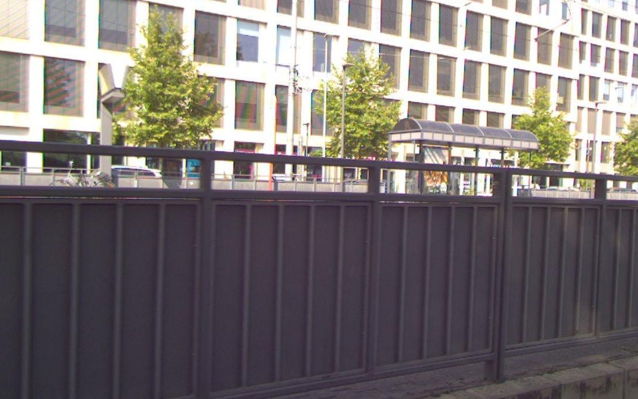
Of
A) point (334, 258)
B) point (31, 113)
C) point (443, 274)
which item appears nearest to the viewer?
point (334, 258)

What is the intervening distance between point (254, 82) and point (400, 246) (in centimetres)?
3624

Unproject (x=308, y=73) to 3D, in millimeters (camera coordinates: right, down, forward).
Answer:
(-563, -6679, 32179)

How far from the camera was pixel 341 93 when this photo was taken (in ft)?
109

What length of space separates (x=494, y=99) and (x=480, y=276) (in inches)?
1877

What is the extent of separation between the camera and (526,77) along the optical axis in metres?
49.4

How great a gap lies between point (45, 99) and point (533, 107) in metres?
31.3

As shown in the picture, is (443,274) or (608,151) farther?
(608,151)

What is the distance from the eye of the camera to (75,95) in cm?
3251

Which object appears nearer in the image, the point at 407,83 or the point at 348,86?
the point at 348,86

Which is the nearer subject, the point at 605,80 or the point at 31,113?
the point at 31,113

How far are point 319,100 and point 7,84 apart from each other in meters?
16.7

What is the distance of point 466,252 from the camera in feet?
8.56

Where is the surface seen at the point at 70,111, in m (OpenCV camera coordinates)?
(-13.62, -4.64, 32.30)

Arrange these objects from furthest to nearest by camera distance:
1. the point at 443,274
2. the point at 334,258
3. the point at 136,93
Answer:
the point at 136,93
the point at 443,274
the point at 334,258

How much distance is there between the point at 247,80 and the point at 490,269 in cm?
3597

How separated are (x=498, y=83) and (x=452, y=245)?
48779 mm

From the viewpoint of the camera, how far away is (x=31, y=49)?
31.1 m

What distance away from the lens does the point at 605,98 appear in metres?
71.7

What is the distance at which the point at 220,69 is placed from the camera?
36198 millimetres

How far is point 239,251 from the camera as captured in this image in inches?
81.9

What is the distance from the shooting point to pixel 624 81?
7324 centimetres

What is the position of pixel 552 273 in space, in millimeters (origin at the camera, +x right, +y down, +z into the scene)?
(1153, 350, 2840)
